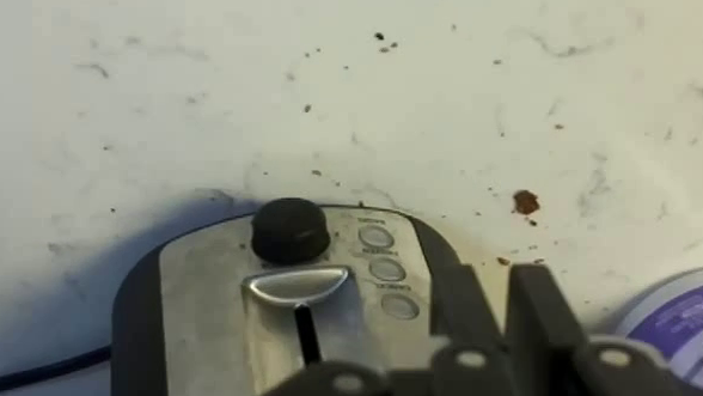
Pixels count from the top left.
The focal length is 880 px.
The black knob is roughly 3 cm across.
